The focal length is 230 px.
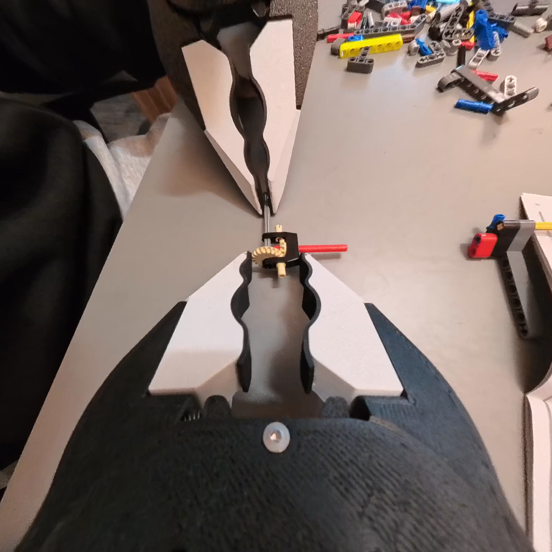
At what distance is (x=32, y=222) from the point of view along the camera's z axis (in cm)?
16.9

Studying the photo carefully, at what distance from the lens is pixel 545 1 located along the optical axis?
0.685ft

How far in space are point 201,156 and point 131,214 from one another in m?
0.078

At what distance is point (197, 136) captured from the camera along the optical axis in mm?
214

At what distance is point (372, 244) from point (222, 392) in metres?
0.133

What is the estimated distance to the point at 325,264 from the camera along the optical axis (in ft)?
0.520

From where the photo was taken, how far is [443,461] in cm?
5.0

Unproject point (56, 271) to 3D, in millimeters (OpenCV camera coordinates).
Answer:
(-165, -4, 174)

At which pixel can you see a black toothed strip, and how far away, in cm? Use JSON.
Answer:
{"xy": [512, 292], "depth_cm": 13.4}

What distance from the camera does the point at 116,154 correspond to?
0.294m

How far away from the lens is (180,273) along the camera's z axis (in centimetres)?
17.1

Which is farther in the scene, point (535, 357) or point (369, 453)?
point (535, 357)

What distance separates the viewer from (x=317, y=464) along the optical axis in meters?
0.046

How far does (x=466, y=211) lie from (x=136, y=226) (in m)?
0.246

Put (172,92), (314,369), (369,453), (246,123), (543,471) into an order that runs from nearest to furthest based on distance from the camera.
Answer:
(369,453) < (314,369) < (543,471) < (246,123) < (172,92)

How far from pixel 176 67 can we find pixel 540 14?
317 mm

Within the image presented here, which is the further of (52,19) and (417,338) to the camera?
(52,19)

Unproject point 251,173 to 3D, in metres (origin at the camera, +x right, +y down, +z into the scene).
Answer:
(-0.017, -0.070, 0.158)
